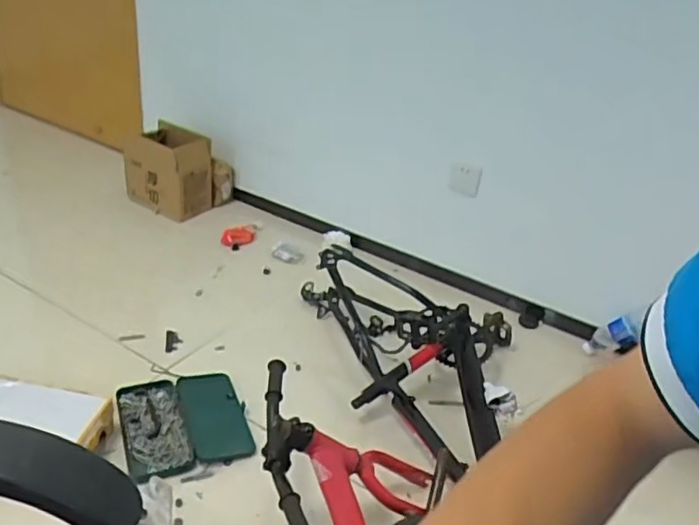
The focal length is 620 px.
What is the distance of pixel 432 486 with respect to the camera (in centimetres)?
115.8

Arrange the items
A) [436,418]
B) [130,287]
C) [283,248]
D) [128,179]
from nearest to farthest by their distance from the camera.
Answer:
[436,418], [130,287], [283,248], [128,179]

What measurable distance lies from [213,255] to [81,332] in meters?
0.436

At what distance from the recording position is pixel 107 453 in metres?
1.191

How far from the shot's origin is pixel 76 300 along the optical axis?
5.214ft

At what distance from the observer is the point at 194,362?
1.444 metres

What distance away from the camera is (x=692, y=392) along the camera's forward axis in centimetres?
30.5

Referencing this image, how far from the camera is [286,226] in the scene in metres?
1.986

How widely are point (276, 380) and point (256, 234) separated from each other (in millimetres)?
862

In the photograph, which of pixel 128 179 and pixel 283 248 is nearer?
pixel 283 248

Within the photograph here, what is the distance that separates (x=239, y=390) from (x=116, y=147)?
4.380 feet

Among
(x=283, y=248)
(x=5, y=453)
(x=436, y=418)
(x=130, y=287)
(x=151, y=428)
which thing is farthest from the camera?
(x=283, y=248)

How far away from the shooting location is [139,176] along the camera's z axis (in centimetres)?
198.3

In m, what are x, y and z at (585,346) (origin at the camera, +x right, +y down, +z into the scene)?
(0.636, 0.226, 1.657)

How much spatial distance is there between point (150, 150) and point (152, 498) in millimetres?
1554

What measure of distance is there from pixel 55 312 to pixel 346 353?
75.4 cm

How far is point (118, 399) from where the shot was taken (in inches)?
50.91

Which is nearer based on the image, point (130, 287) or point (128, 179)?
point (130, 287)

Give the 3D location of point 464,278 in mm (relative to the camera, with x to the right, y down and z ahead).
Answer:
(329, 45, 1762)

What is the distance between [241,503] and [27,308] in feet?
2.689

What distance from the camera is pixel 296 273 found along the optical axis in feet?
5.838

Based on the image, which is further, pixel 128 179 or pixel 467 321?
pixel 128 179

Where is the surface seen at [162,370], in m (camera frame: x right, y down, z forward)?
(-0.419, 0.241, 1.384)
